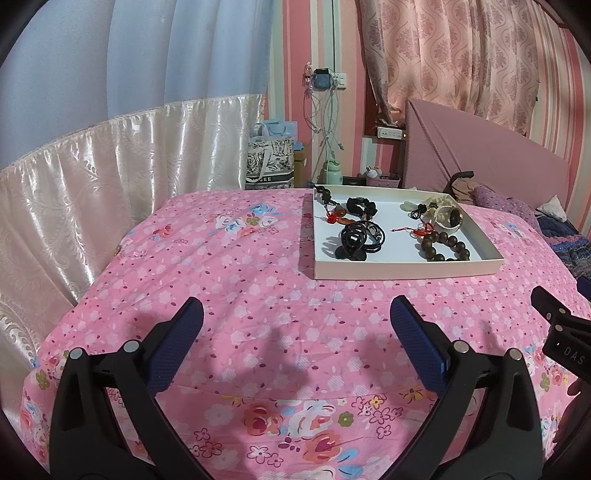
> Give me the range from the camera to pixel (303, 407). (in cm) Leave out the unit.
16.2
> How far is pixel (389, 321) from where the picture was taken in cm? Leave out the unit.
23.8
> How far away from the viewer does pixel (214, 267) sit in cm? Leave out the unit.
29.8
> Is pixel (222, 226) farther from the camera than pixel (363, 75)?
nope
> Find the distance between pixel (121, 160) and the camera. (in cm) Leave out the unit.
33.6
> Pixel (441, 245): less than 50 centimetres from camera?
yep
